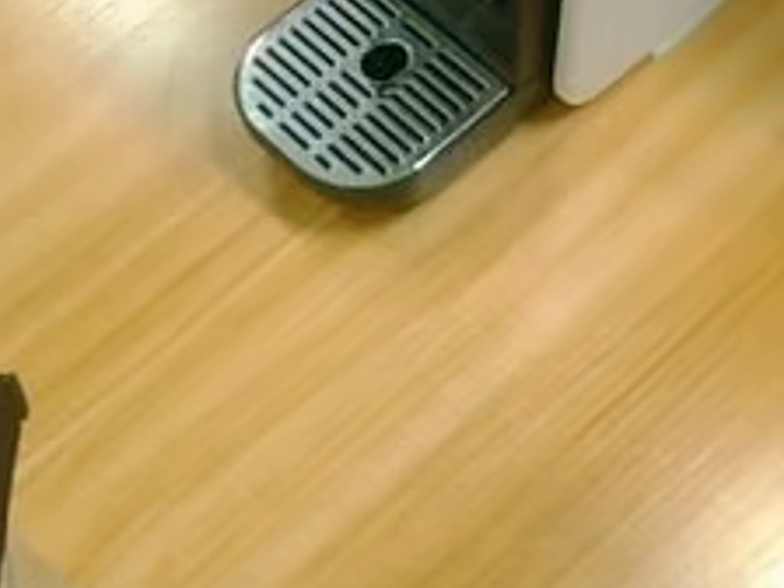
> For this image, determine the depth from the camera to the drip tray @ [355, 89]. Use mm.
366 millimeters
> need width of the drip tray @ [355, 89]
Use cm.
8.6 centimeters
